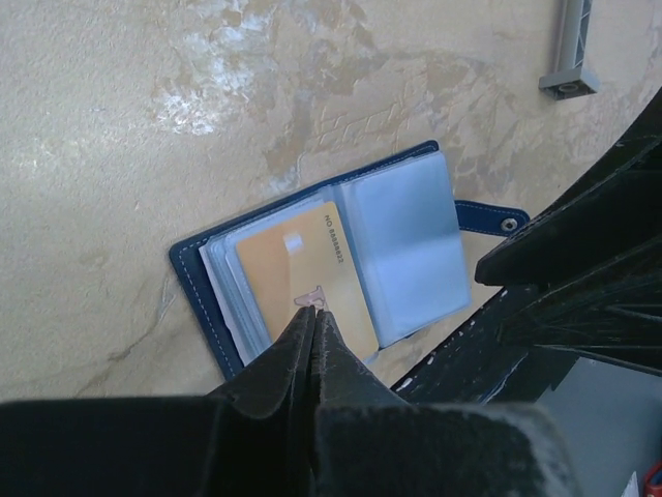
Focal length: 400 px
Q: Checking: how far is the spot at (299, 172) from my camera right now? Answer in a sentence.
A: From where the picture was taken, the spot at (299, 172) is about 19.6 cm away.
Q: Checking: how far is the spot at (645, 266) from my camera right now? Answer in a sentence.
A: From where the picture was taken, the spot at (645, 266) is about 12.2 cm away.
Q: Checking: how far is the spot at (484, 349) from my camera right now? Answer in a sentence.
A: From where the picture was taken, the spot at (484, 349) is about 29.7 cm away.
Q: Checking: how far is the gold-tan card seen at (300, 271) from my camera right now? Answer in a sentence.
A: From where the picture was taken, the gold-tan card seen at (300, 271) is about 18.5 cm away.
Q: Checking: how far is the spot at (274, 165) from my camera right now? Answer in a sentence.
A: From where the picture was taken, the spot at (274, 165) is about 18.8 cm away.
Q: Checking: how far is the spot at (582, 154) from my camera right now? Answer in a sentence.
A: From where the picture was taken, the spot at (582, 154) is about 37.1 cm away.
